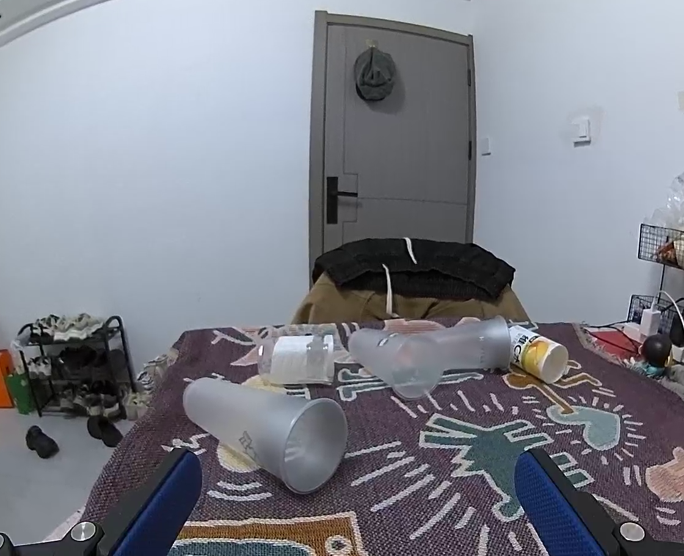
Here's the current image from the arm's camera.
(1) From this vantage point, how far off is point (408, 111)?
Solution: About 1.85 metres
(2) Can you tell how far the frosted plastic cup at (264, 426) is from the camera?
Solution: About 0.29 metres
(3) Estimate the camera's range to point (466, 168).
Solution: About 1.96 metres
(4) Can you see whether point (179, 421) or point (311, 29) is farther from the camera?
Solution: Point (311, 29)
(5) Find the depth of point (151, 68).
Solution: About 1.57 metres
